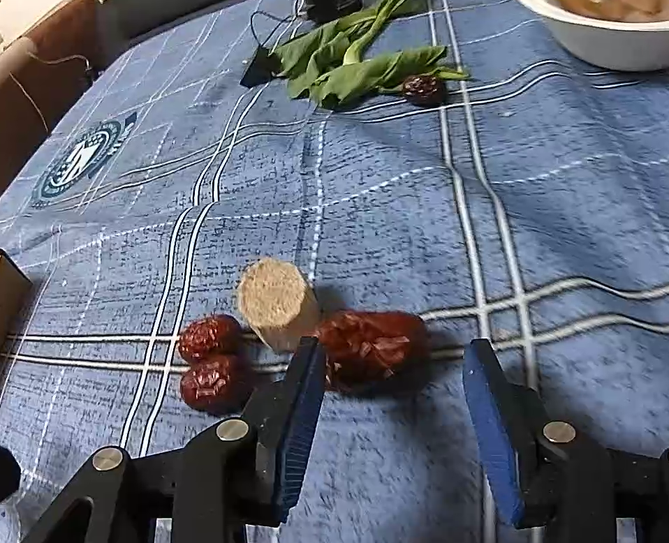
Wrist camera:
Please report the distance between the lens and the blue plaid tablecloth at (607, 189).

15.1 centimetres.

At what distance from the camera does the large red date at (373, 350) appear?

13.1 centimetres.

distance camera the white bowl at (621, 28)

15.1 centimetres.

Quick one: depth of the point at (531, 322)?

13.4 centimetres.

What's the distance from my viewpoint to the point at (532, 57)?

22.1 centimetres.

